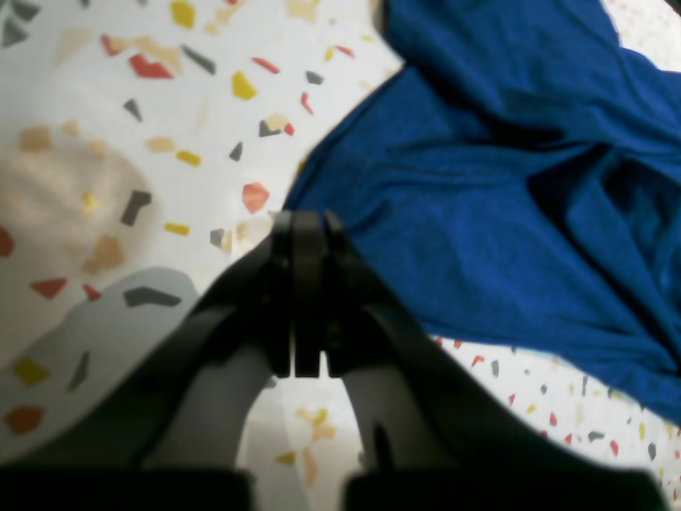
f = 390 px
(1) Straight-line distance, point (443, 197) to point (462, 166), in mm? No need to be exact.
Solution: approx. 28 millimeters
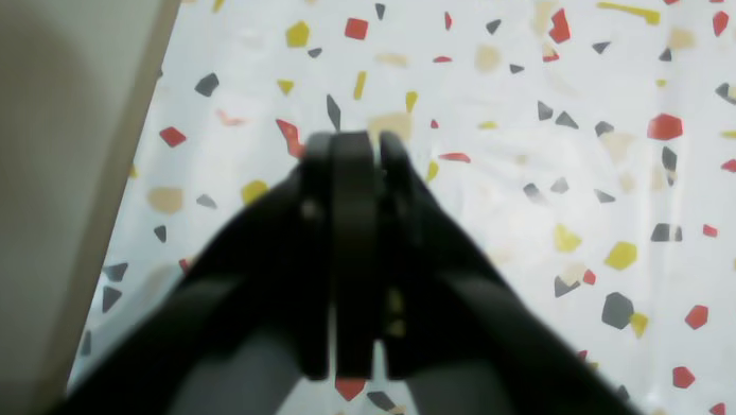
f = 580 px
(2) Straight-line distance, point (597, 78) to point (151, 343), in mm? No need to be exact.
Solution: approx. 238 millimeters
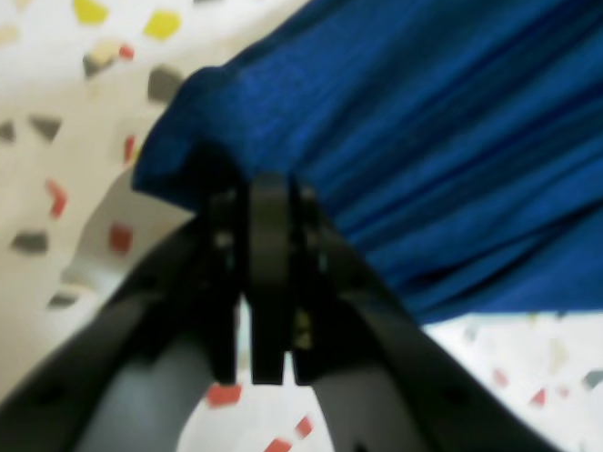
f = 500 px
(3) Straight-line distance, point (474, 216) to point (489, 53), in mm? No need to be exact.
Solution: approx. 67 millimeters
